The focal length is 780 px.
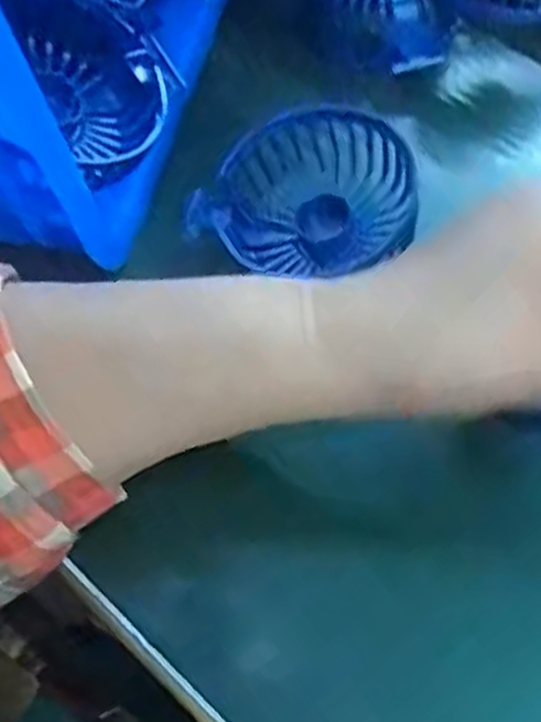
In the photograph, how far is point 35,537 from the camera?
0.930 ft

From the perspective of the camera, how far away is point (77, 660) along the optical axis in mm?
776

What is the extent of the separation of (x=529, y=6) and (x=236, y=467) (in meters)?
0.288

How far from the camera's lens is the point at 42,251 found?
1.273 feet

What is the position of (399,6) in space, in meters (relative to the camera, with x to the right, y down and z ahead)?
(0.071, -0.182, 0.449)

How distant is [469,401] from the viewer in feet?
0.826

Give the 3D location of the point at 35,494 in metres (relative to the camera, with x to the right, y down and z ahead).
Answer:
(-0.080, 0.048, 0.279)

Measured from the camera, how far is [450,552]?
1.142 ft

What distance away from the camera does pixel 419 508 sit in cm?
34.2

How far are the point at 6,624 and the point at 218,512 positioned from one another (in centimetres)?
40.4

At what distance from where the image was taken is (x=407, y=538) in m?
0.347

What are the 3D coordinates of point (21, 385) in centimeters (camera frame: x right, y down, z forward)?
(-7.8, 1.0, 26.4)

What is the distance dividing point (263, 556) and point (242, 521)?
21mm

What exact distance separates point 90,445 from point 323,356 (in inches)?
3.32

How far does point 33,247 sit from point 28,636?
0.406 meters

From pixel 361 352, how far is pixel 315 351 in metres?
0.015

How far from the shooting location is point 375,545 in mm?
348

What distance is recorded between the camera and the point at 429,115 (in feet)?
1.510
